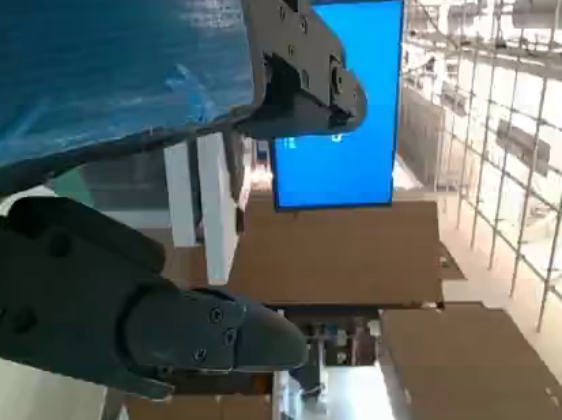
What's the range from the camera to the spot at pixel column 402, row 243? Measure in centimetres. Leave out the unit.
355.1
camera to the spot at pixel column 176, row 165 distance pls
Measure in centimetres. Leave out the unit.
134.1
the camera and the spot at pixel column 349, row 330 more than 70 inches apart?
yes
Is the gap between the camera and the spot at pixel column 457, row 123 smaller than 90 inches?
no
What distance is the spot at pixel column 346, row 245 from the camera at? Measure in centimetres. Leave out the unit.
353.6
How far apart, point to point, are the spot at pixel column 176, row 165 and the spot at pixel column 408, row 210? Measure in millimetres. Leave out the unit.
2531
